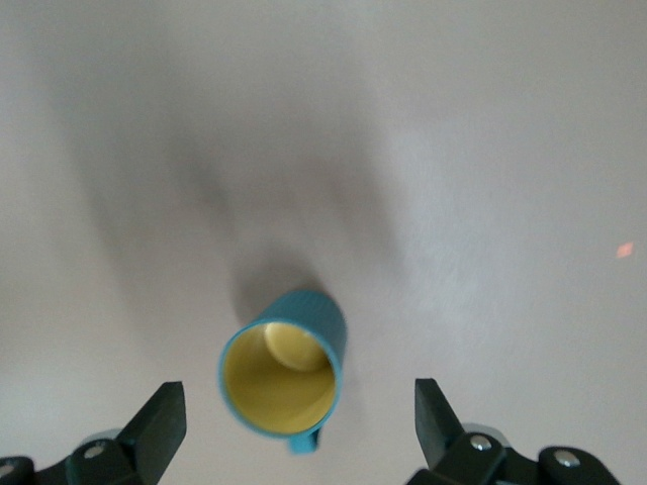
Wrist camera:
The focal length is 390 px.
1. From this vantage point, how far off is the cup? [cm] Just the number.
32.1
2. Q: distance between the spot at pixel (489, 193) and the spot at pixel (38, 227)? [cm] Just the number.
40.9
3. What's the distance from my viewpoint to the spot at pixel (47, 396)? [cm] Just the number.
38.9
